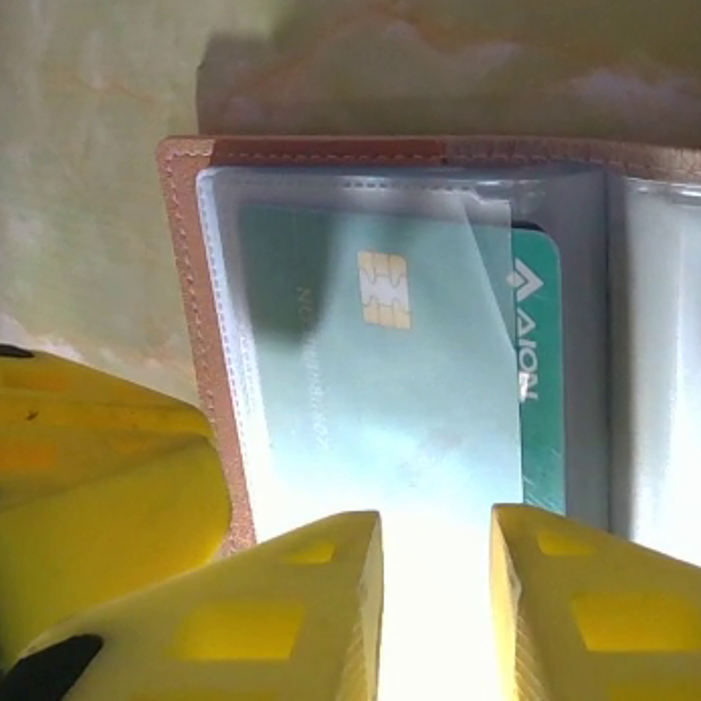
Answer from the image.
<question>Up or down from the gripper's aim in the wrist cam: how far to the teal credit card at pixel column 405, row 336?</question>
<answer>1.3 cm up</answer>
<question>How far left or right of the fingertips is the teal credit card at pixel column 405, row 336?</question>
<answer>0.4 cm left</answer>
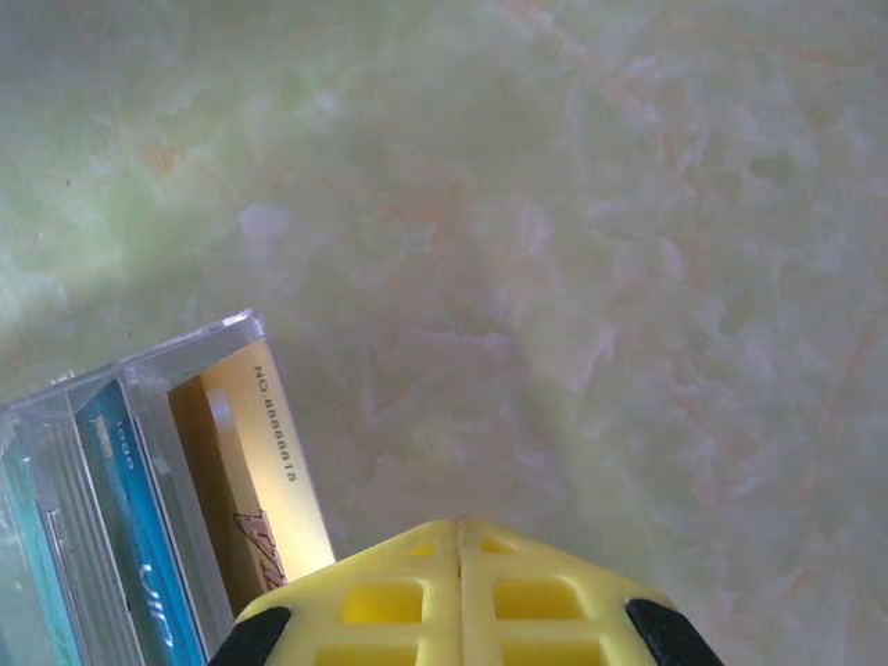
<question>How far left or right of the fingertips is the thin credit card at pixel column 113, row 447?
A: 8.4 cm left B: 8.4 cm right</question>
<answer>A</answer>
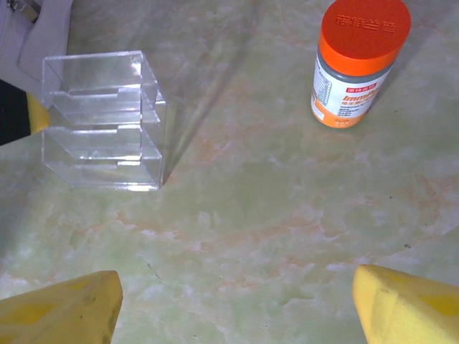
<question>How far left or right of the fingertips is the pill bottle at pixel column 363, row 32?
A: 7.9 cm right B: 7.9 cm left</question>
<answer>A</answer>
